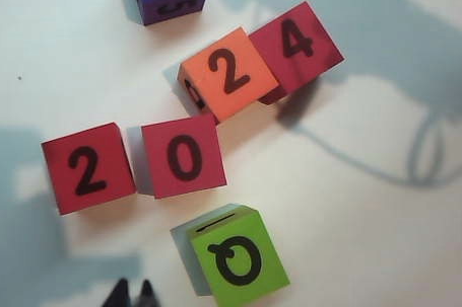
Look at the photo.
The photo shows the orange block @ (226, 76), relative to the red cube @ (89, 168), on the right.
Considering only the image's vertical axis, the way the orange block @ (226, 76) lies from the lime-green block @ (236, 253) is up.
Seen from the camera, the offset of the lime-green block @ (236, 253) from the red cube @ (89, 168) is 97 millimetres to the right, 56 millimetres down and 2 millimetres back.
